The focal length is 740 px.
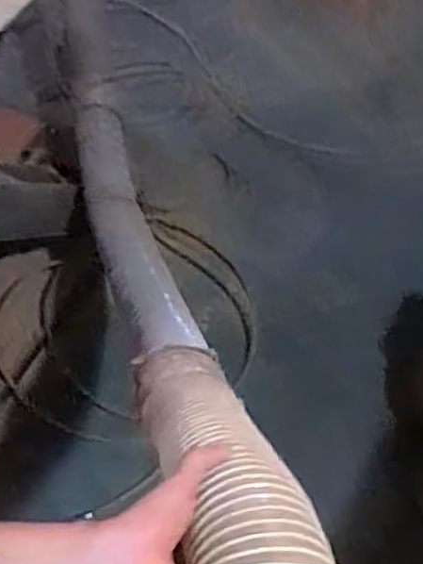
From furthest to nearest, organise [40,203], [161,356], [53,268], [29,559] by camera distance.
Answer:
[53,268], [40,203], [161,356], [29,559]

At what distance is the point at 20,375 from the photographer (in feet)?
5.345

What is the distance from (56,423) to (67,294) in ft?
0.919

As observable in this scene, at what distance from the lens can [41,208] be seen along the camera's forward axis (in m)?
1.482

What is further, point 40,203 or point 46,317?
point 46,317

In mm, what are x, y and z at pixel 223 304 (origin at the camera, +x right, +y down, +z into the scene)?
(31, 59, 1904)

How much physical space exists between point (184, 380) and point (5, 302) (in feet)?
2.906

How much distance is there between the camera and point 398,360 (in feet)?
6.011

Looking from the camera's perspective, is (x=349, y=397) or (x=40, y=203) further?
(x=349, y=397)

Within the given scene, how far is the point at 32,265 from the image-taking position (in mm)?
1658

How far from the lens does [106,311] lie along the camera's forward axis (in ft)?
5.248

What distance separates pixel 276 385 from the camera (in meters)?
1.978

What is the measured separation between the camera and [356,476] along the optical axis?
1.934 meters

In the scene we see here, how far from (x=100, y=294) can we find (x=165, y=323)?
15.4cm

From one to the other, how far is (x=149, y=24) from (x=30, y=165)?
0.653m

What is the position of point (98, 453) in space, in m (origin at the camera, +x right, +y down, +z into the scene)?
(-0.242, 0.365, 1.554)

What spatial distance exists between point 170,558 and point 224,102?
184.2 centimetres

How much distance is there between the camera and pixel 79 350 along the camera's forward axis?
161.6cm

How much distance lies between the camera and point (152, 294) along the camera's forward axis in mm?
1543

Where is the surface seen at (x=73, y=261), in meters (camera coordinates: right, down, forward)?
(-0.299, -0.042, 1.610)

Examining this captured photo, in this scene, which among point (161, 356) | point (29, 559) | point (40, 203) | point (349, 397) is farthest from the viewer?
point (349, 397)

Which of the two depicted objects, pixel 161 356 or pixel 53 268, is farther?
pixel 53 268

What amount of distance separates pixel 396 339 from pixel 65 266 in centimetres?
81.7
